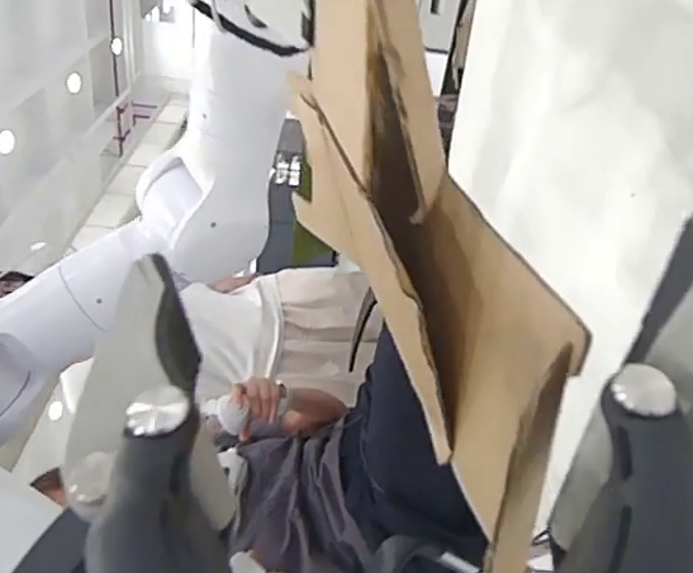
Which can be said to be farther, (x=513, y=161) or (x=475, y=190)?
(x=475, y=190)

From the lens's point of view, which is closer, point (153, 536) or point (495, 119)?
point (153, 536)

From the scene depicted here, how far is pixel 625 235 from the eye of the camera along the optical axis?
0.307 m

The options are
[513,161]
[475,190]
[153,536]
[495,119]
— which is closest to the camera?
[153,536]

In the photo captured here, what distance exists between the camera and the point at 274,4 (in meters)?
0.244

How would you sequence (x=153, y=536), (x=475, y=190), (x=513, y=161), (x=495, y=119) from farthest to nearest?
(x=475, y=190) → (x=495, y=119) → (x=513, y=161) → (x=153, y=536)

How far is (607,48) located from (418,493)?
0.687 m

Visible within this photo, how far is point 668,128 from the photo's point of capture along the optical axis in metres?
0.266

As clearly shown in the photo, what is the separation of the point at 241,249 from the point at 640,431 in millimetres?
530

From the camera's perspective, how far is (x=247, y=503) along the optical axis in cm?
106.6

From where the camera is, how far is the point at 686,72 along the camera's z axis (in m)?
0.253

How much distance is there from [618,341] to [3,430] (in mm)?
557

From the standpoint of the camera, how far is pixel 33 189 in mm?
6634

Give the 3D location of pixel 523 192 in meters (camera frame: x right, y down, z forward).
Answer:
(0.137, -0.076, 0.467)

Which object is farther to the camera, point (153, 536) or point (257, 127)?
point (257, 127)

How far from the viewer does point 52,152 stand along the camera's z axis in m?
6.793

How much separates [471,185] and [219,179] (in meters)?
0.257

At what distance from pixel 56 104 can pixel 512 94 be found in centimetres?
721.6

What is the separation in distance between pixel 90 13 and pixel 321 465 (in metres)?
7.317

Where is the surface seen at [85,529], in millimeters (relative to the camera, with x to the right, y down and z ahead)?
(-33, 30, 81)

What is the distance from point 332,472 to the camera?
3.411 feet

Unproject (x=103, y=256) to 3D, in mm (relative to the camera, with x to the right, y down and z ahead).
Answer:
(-230, -30, 588)

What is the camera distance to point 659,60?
0.275 metres
